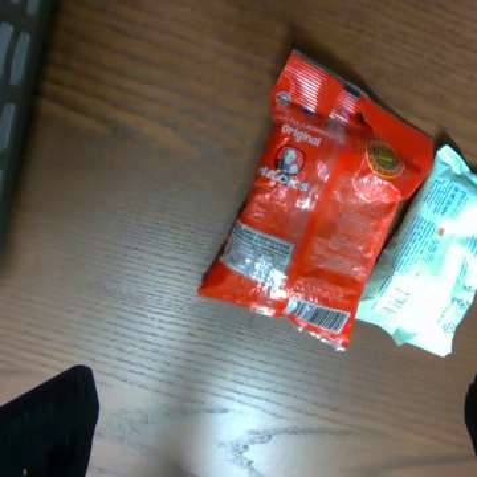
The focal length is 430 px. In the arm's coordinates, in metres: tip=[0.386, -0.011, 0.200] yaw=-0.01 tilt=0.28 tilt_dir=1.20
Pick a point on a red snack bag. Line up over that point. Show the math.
Red snack bag: pixel (347, 158)
Where the gripper would land: (248, 239)
Error right in the image ≈ 0.058 m
Error up in the image ≈ 0.051 m
Image right, in the arm's axes = (cos(yaw), sin(yaw)) = (cos(-0.01), sin(-0.01)) = (1.000, -0.010)
Image up, in the arm's axes = (-sin(yaw), cos(yaw)) = (0.010, 1.000)
Move = error right × image right + error up × image up = 0.058 × (1.000, -0.010) + 0.051 × (0.010, 1.000) = (0.059, 0.050) m
New position = tip + move = (0.386, -0.011) + (0.059, 0.050) = (0.445, 0.039) m
Distance to move = √(0.059² + 0.050²) = 0.077 m
Lined up already (within 0.02 m)? 0.077 ≥ 0.02, so no
